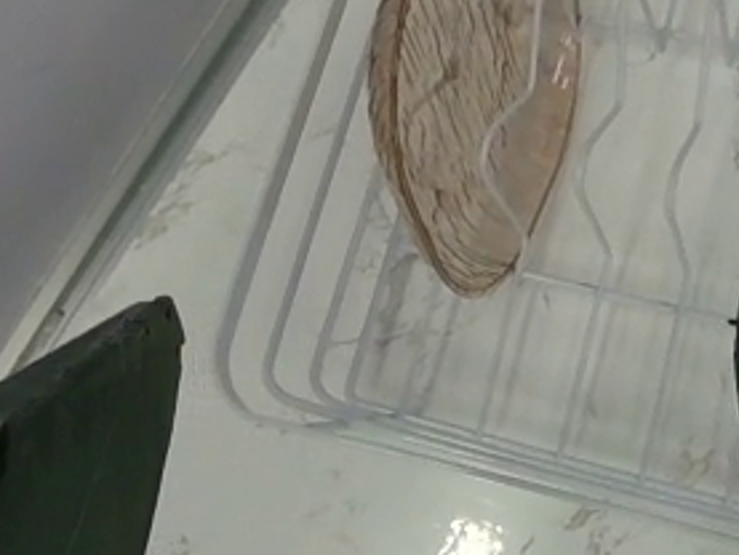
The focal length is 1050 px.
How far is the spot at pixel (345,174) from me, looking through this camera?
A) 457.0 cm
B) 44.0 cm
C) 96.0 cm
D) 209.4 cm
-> B
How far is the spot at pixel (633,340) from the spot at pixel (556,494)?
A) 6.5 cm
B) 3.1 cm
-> A
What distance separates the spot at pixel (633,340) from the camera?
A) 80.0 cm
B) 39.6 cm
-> B
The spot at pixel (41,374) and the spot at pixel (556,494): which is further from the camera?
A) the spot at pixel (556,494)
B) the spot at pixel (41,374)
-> A
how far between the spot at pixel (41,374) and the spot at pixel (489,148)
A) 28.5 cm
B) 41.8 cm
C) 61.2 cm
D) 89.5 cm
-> A
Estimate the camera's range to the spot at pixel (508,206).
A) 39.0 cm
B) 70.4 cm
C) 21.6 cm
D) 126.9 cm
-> A
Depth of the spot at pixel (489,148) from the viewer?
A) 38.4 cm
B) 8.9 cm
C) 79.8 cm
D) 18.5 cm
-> A
